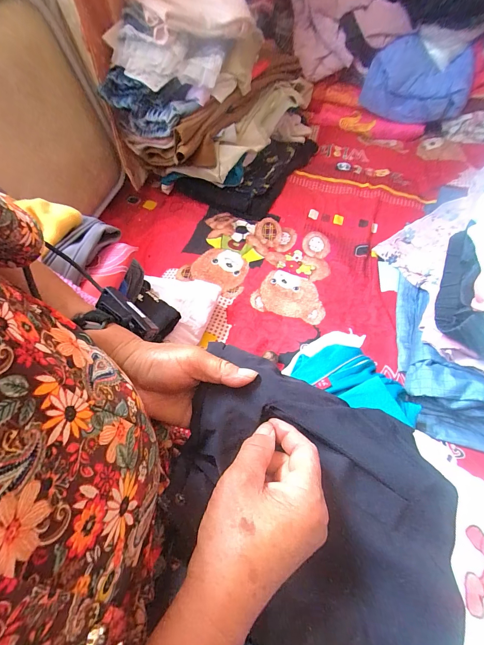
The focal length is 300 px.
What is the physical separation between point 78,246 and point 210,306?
22.2 cm

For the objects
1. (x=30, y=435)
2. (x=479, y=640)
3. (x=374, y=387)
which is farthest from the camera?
(x=374, y=387)

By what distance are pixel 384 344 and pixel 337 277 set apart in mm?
175

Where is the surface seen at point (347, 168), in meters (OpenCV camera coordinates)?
(0.282, -0.408, 0.815)

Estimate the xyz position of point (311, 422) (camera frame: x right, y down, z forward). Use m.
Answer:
(0.056, 0.082, 0.240)

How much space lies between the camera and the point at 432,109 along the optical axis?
0.829 m

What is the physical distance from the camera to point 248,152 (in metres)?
0.687

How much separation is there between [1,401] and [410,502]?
0.910 feet

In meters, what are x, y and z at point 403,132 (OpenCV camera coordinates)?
(0.460, -0.540, 0.877)

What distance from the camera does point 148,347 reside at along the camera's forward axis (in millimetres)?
267

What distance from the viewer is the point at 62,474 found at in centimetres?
13.4

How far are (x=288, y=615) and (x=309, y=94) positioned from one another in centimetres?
106.8

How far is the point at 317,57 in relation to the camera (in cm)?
80.2

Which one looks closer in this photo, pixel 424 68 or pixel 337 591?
pixel 337 591

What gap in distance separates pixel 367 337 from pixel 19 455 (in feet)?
1.812

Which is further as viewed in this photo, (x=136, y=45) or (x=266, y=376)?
(x=136, y=45)

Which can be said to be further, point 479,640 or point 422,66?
point 422,66

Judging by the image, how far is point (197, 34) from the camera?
53.7 cm

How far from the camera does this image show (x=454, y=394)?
0.424 m

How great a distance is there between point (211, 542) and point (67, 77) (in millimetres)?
780

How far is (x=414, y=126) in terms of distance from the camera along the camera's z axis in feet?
2.835

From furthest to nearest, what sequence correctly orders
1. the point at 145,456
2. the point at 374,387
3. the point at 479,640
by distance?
the point at 374,387 → the point at 479,640 → the point at 145,456

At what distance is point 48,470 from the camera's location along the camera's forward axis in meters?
0.130
